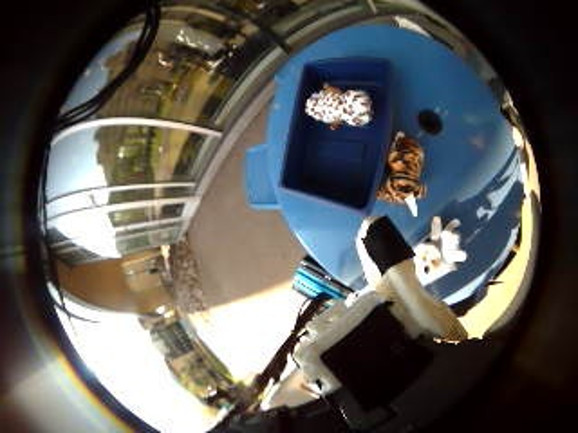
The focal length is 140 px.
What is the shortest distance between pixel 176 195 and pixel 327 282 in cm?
285.7

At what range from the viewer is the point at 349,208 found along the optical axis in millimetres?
273

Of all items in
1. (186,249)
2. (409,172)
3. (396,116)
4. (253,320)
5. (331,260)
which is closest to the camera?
(409,172)

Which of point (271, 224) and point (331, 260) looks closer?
point (331, 260)

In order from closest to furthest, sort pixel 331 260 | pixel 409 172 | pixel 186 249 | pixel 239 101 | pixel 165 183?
pixel 409 172, pixel 331 260, pixel 239 101, pixel 165 183, pixel 186 249

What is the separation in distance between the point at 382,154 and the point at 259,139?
5.166 feet

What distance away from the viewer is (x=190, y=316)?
411.2cm

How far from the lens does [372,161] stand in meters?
0.303

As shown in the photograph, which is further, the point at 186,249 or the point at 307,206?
the point at 186,249

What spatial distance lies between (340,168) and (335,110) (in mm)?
152

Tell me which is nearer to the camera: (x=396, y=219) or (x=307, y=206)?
(x=396, y=219)

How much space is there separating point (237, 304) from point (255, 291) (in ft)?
2.946

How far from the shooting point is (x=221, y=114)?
1.367 meters

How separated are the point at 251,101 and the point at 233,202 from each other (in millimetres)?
1329

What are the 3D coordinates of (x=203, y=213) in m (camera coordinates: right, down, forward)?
(-1.759, 0.009, 2.564)

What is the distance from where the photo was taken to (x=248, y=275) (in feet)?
6.349

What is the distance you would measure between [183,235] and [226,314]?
2.702 m

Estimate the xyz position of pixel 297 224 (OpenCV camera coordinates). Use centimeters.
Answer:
(3.0, 3.8, 46.4)

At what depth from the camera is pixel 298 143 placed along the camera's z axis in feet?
1.174

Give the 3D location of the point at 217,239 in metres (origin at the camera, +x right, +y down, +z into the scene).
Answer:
(-1.287, 0.470, 2.316)

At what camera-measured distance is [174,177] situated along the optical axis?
1.807 meters

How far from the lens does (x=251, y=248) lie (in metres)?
1.792

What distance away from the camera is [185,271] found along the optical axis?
3.920m
